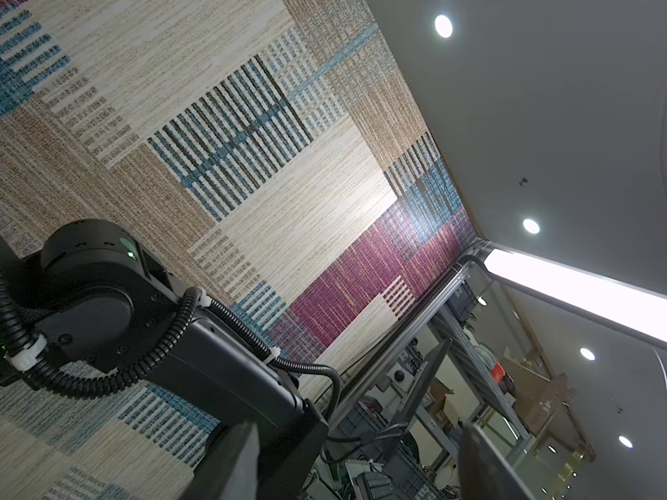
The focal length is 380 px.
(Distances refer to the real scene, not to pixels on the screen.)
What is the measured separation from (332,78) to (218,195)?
0.907ft

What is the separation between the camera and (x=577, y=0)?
1.400 metres

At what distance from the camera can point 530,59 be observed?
1.739 meters

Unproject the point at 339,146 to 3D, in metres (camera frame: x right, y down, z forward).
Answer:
(0.012, -0.183, 0.704)

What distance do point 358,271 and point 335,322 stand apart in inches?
4.30

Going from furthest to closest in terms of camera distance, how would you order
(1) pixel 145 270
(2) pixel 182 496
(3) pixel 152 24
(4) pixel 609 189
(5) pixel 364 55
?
1. (4) pixel 609 189
2. (5) pixel 364 55
3. (3) pixel 152 24
4. (1) pixel 145 270
5. (2) pixel 182 496

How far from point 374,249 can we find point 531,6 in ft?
4.824

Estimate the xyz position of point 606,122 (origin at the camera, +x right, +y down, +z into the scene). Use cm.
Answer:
(126.6, -55.5, 166.3)

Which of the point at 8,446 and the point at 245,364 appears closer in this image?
the point at 245,364

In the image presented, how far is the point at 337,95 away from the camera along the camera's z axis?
2.225 ft

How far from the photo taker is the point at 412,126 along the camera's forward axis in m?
0.757

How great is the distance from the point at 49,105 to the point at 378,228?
1.834 feet

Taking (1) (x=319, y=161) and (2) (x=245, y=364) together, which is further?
(1) (x=319, y=161)

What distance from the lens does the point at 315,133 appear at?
679mm

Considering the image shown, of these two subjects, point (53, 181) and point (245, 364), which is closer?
point (245, 364)

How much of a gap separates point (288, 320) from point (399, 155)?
1.243 ft

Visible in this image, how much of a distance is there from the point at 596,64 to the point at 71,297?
1966 millimetres

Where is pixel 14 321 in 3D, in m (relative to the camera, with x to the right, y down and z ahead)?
(-0.163, 0.034, 0.208)

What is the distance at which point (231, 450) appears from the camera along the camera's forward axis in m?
0.085

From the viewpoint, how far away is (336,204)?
0.732m

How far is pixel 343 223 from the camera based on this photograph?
2.455 feet

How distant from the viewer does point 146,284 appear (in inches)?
9.84

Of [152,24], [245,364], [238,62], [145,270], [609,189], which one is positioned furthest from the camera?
[609,189]
